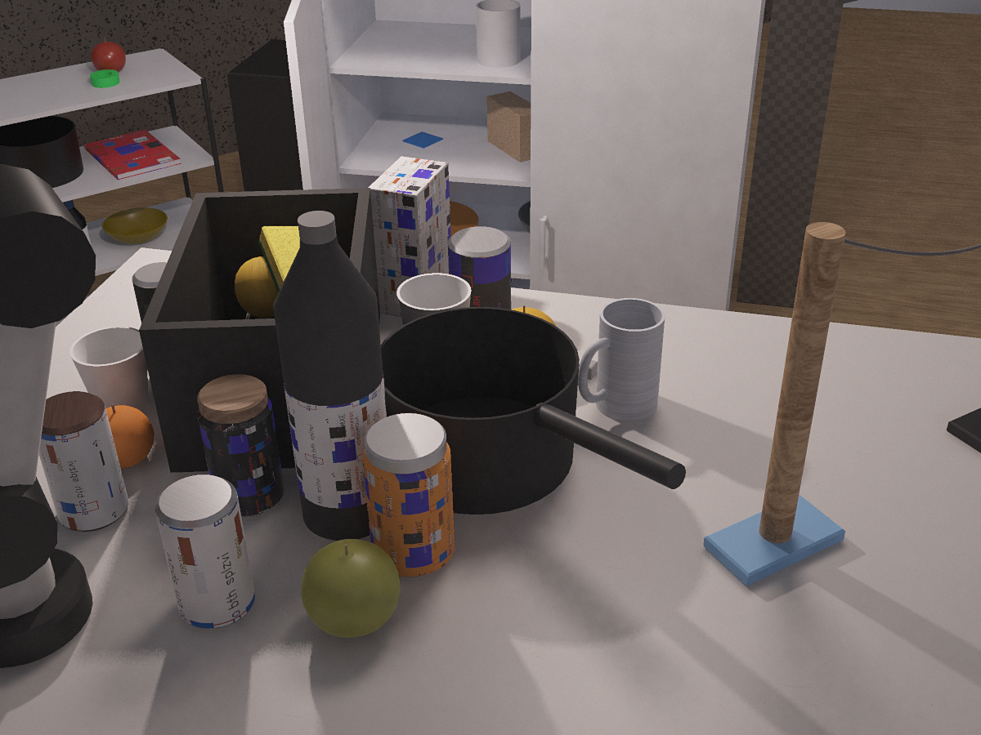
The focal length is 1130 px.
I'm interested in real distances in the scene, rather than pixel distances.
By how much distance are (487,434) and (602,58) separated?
1.119 m

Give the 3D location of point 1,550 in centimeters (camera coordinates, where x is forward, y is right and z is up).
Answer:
(87.6, -38.0, -14.2)

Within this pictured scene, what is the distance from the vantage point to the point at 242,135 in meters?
2.827

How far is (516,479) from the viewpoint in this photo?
106.5 cm

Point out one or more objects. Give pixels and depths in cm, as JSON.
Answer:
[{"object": "can", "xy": [482, 265], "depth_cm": 129.7}, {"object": "cup", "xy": [116, 376], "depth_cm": 118.0}]

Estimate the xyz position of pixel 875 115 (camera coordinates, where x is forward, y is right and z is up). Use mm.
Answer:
(4011, 1369, 898)

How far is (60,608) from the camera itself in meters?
0.937

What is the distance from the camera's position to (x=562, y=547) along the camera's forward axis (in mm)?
1040

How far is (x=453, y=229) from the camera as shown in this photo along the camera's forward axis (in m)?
2.397

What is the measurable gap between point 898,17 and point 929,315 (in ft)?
8.618

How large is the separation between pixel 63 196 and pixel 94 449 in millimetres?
1393

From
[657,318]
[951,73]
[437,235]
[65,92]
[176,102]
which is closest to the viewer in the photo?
[657,318]

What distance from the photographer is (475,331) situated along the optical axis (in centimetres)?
119.3

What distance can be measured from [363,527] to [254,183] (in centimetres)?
200.7

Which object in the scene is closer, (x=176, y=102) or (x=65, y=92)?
(x=65, y=92)

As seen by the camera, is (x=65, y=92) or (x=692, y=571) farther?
(x=65, y=92)

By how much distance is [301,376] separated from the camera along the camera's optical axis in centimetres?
95.6

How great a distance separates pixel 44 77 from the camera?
2.322m
